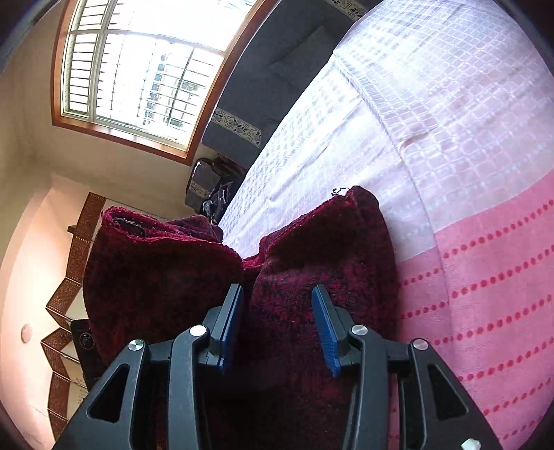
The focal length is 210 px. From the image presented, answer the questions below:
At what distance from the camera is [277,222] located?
0.285 metres

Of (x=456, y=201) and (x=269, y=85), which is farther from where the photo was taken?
(x=269, y=85)

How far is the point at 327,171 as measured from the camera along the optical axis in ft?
0.704

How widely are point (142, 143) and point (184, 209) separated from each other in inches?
32.75

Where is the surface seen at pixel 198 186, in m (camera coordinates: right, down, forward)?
(-0.657, -0.409, 1.664)

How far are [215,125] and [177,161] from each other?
620 millimetres

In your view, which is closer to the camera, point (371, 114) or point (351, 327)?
point (351, 327)

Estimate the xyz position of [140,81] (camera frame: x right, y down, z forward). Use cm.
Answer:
(-110.3, -124.6, 111.8)

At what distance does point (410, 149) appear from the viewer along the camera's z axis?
121 millimetres

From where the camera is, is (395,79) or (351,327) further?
(395,79)

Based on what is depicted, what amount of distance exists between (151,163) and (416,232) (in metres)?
2.034

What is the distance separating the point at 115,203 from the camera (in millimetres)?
1804

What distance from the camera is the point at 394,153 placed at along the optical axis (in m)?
0.136

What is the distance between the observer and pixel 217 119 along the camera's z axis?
1.185 meters

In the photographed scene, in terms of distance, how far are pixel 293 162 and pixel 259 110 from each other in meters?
1.013

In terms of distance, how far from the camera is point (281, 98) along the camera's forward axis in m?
1.000

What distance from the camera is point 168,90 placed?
126.0cm
